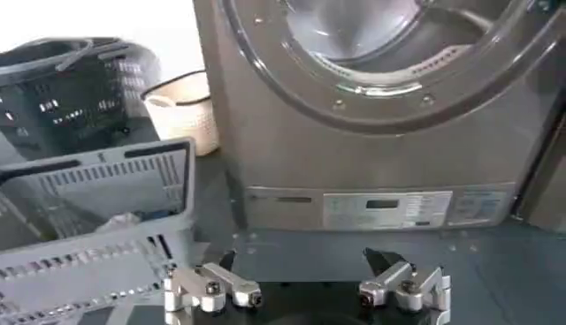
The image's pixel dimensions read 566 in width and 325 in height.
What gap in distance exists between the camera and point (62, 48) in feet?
2.347
